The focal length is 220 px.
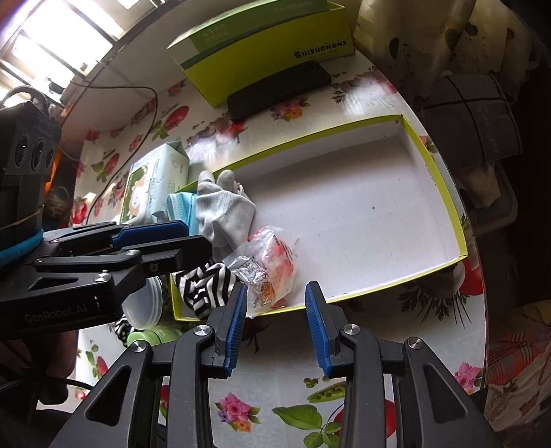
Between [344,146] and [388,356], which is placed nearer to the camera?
[388,356]

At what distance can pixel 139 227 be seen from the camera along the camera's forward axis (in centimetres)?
13.7

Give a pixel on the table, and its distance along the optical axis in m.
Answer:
(426, 329), 0.143 m

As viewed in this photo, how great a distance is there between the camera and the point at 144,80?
382mm

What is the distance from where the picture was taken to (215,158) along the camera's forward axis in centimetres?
28.9

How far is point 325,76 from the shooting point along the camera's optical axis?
25.8 cm

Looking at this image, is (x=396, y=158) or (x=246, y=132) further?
(x=246, y=132)

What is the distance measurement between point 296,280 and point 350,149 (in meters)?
0.150

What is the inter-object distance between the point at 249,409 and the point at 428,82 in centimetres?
55.3

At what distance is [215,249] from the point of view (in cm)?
20.5

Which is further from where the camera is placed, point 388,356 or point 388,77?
point 388,77

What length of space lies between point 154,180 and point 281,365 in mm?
252

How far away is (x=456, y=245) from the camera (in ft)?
0.445

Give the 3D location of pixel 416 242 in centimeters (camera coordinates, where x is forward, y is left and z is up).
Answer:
(16.8, -12.9, -1.5)

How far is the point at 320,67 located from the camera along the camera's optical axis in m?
0.269

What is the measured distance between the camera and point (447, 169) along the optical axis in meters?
0.168

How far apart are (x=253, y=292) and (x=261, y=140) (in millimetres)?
193

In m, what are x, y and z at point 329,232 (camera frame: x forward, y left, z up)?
(0.199, -0.051, -0.008)

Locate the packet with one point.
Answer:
(271, 268)
